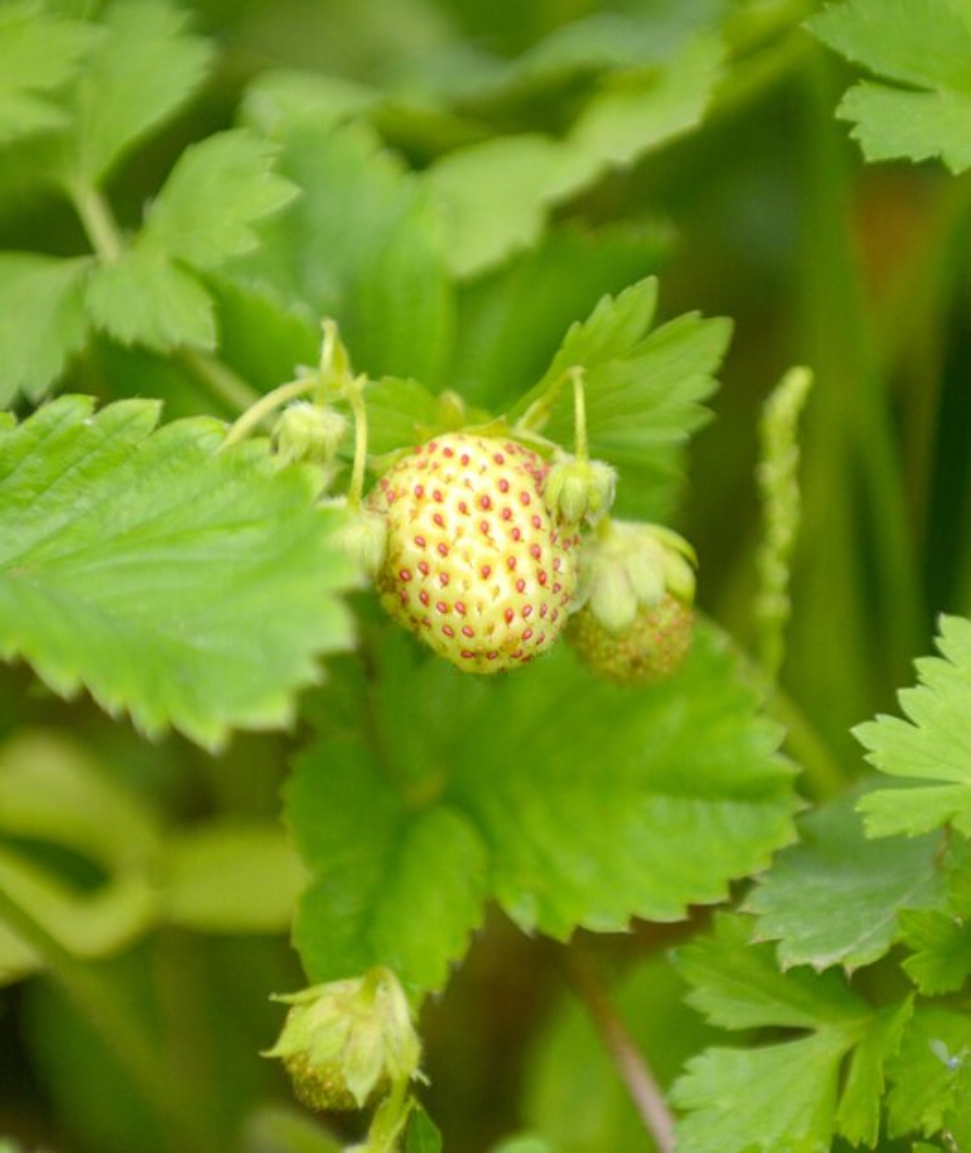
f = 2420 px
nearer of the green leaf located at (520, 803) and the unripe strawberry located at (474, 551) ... the unripe strawberry
